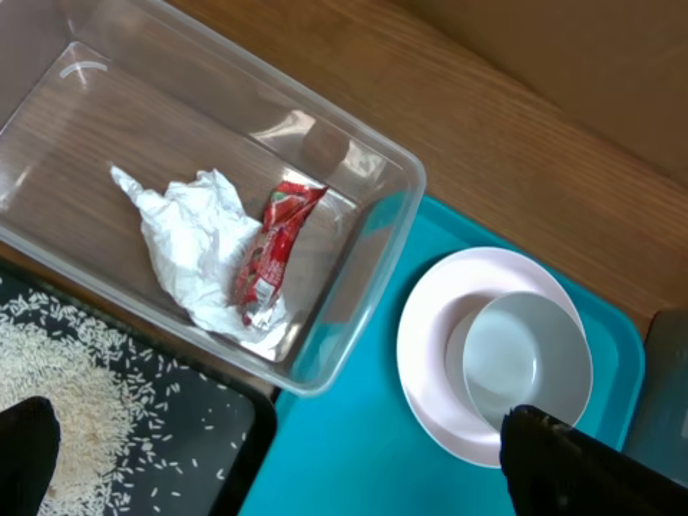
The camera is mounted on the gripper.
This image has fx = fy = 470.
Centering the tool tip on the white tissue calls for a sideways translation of 6.2cm to the left.
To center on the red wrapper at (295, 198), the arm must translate right.
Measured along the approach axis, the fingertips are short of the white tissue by 25.0cm.
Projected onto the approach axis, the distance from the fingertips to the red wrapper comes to 30.4cm.
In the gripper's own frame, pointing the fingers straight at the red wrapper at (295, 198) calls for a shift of 1.0cm to the right and 5.4cm down.
